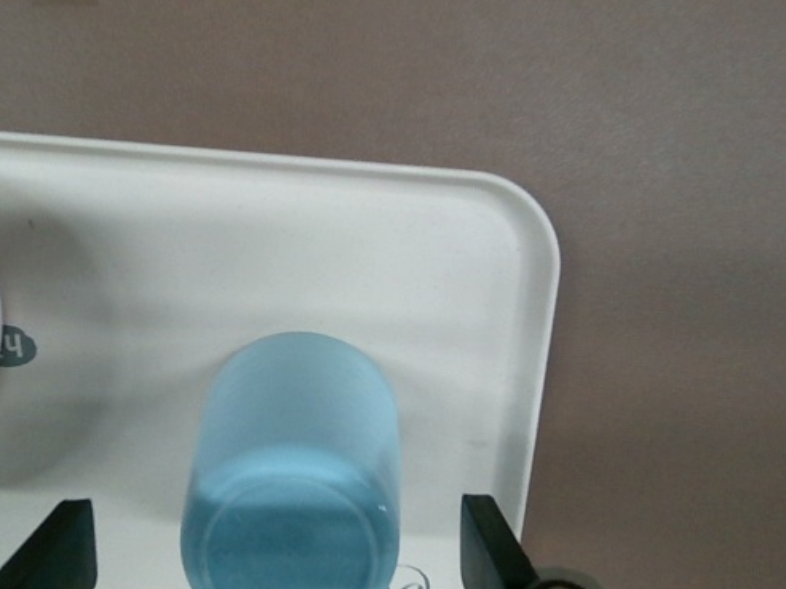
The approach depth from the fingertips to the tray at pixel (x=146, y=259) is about 6.6 cm.
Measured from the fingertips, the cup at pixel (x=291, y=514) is 2.2 cm away.
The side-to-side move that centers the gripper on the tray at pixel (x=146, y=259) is 5.3 cm left.
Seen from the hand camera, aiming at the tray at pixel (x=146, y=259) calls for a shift up.
